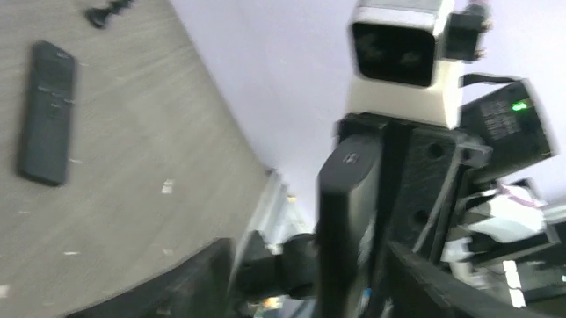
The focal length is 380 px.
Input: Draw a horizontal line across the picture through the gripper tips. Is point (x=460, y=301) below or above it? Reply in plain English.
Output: In the picture, point (x=460, y=301) is below the gripper tips.
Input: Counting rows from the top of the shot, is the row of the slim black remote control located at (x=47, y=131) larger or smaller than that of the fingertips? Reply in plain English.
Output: The row number is smaller for the slim black remote control located at (x=47, y=131).
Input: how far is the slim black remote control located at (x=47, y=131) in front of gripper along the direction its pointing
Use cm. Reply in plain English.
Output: The forward offset of the slim black remote control located at (x=47, y=131) from the gripper's fingertips along the gripper's pointing direction is 19.0 centimetres.
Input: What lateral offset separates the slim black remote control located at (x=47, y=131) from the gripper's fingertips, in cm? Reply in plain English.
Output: Compared with the fingertips, the slim black remote control located at (x=47, y=131) sits off to the side by 24.4 centimetres to the left.
